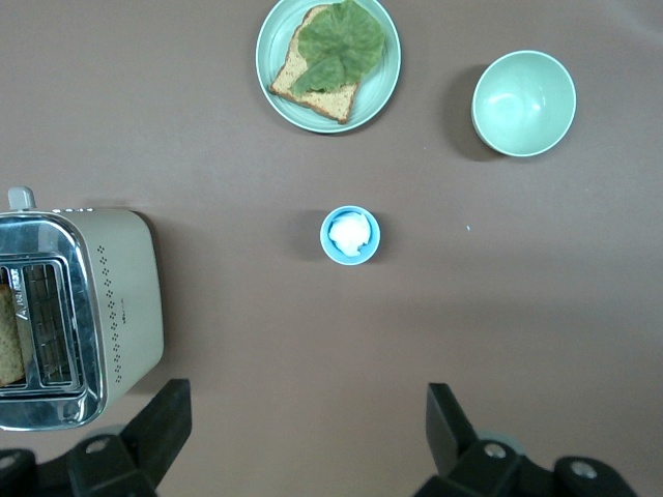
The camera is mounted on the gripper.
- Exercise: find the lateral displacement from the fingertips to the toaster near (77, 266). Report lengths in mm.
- 273 mm left.
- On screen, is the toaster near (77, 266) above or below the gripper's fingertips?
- Above.
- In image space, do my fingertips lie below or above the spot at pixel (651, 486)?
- Above.
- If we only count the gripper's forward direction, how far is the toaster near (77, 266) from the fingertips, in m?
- Approximately 0.275 m.
